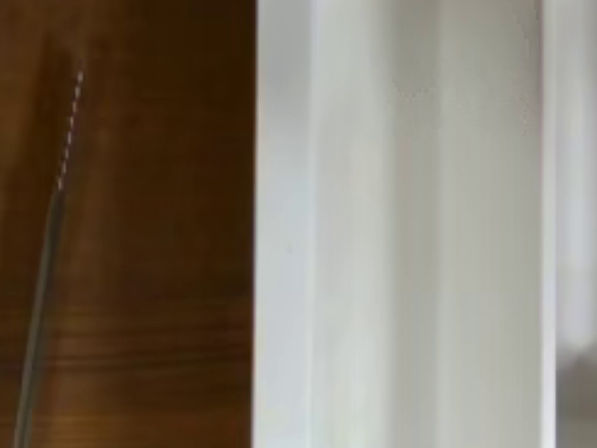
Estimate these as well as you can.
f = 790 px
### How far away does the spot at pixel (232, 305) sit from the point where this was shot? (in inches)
11 in

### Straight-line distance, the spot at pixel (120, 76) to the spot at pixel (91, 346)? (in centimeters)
9 cm

